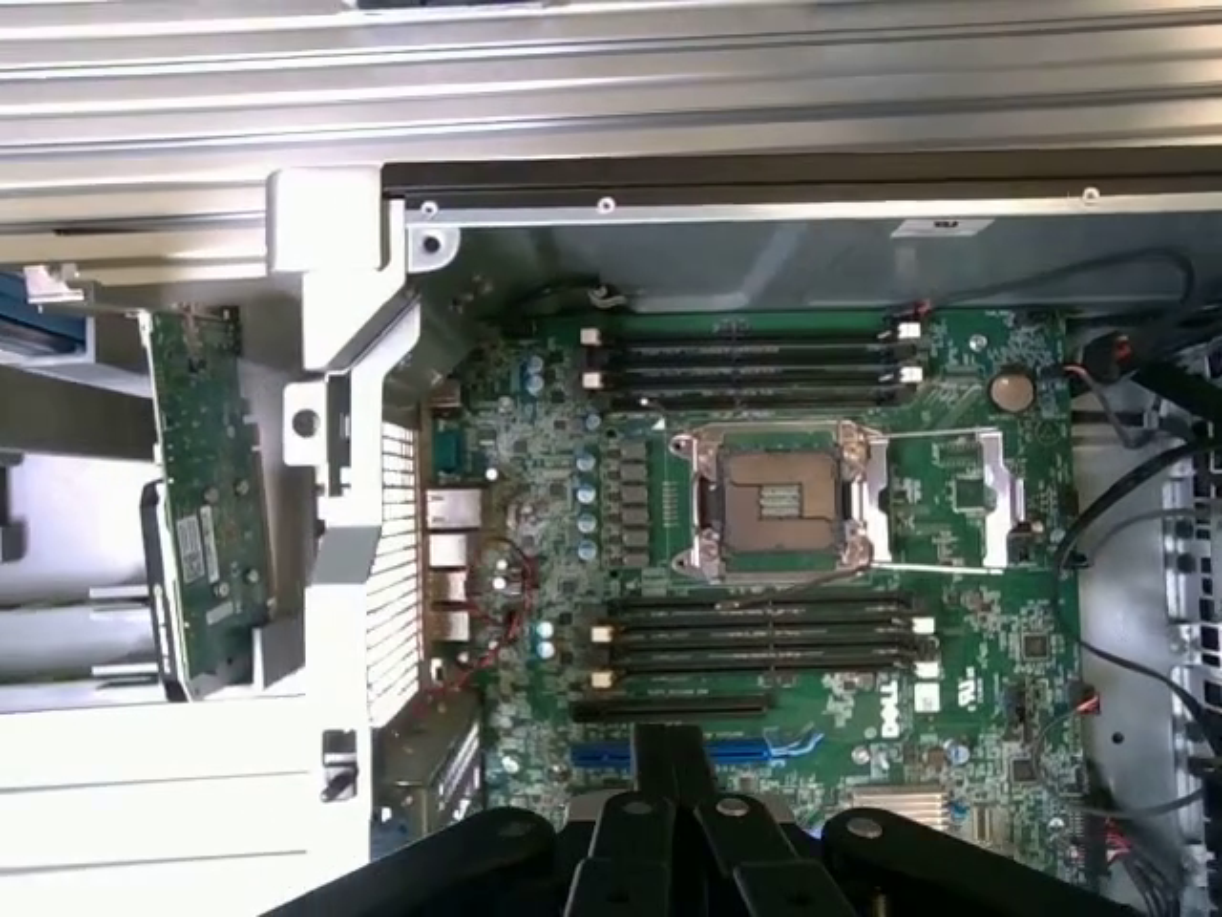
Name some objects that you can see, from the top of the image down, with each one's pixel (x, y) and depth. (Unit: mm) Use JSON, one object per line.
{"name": "black cable", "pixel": [1177, 258], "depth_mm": 271}
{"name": "black cable", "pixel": [1131, 438], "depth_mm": 343}
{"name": "black cable", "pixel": [1140, 474], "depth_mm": 299}
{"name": "green circuit board", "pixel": [980, 495], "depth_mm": 360}
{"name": "CPU socket", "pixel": [772, 503], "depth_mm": 358}
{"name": "green motherboard", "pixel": [820, 543], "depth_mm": 356}
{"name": "green circuit board", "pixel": [207, 545], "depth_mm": 311}
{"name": "blue expansion slot", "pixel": [606, 755], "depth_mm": 347}
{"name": "silver heat sink", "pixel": [925, 805], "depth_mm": 349}

